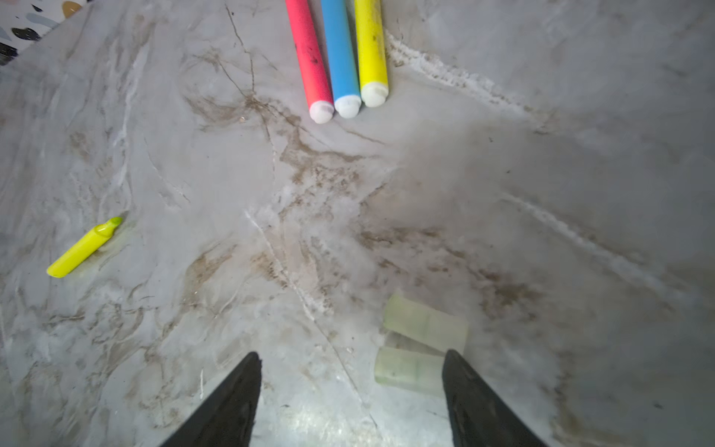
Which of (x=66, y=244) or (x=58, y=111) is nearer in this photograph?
(x=66, y=244)

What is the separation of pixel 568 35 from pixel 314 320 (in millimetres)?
181

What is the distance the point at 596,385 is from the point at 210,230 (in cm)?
22.8

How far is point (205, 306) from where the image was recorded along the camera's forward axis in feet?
0.602

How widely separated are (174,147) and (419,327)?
9.52 inches

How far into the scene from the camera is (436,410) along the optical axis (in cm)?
11.6

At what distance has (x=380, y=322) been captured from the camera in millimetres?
131

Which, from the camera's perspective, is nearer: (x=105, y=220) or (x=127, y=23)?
(x=105, y=220)

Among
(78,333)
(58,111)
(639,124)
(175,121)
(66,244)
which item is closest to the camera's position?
(639,124)

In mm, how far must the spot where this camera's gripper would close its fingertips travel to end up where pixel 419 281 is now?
52

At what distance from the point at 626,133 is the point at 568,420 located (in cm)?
10.8

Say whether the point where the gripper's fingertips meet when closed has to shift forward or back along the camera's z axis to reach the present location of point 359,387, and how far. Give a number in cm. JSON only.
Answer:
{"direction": "forward", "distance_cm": 3.7}

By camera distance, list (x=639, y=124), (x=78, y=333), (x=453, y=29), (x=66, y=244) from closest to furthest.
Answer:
(x=639, y=124)
(x=453, y=29)
(x=78, y=333)
(x=66, y=244)

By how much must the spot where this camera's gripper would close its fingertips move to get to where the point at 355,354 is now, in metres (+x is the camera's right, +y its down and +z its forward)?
(0.003, 0.017, 0.040)

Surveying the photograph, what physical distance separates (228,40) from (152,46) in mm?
116

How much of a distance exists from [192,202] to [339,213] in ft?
0.442

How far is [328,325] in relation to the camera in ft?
0.467

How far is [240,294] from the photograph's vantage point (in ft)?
0.563

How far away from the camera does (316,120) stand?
0.506 feet

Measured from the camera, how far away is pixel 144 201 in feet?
0.760

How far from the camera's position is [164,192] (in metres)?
0.220

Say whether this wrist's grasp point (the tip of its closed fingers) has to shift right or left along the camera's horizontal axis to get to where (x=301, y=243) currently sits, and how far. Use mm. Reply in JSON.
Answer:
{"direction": "left", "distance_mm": 31}

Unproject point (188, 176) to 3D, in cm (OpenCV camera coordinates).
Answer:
(-13.7, -3.5, 21.0)

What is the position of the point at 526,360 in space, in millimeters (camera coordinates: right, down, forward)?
(73, 54, 104)

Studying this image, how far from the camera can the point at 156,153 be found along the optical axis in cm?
23.2

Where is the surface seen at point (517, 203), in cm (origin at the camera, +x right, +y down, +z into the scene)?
(7.4, -0.7, 11.2)

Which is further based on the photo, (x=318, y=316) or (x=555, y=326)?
(x=318, y=316)
